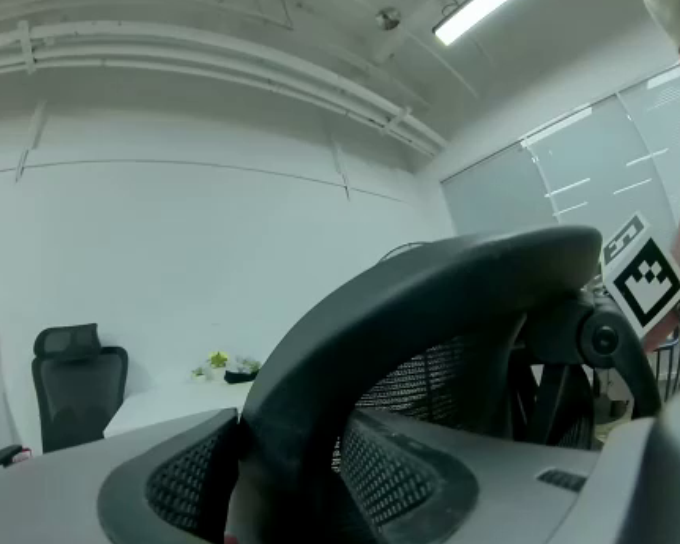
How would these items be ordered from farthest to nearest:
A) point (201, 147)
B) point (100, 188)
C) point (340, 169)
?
point (340, 169) → point (201, 147) → point (100, 188)

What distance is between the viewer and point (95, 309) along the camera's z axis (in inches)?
33.43

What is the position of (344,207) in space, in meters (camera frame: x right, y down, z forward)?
(0.053, -0.606, 2.245)

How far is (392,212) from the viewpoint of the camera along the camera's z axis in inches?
107.08

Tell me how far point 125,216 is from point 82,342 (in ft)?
2.570

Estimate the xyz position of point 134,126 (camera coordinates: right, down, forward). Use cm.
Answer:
(-141.9, -112.5, 122.0)

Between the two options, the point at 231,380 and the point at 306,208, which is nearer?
the point at 231,380

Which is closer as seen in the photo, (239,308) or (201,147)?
(239,308)

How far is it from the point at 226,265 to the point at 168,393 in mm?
832

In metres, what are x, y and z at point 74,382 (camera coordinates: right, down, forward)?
(-1.227, 0.509, 0.627)

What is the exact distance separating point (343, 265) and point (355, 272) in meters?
0.141

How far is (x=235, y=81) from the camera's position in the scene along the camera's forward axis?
1457 millimetres

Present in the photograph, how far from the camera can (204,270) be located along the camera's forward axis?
1300mm

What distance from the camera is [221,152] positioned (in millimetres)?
1609

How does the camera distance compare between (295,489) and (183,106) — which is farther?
(183,106)

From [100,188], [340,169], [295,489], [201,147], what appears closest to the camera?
[295,489]

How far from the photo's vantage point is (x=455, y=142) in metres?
2.933

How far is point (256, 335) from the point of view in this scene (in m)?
1.390

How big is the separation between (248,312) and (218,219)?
0.659 m

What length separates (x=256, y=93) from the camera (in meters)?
2.049

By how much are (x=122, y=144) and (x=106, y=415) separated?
1721 mm

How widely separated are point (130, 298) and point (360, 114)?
2.484 meters

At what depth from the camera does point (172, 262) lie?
1.189 metres
